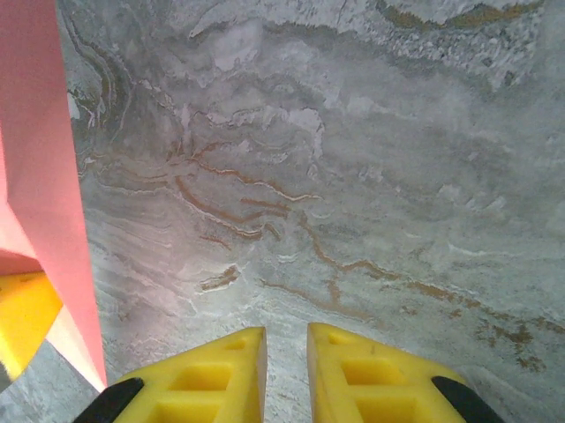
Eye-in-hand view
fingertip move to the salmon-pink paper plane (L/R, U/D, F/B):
left: 8.8 cm, up: 0.8 cm and forward: 3.9 cm
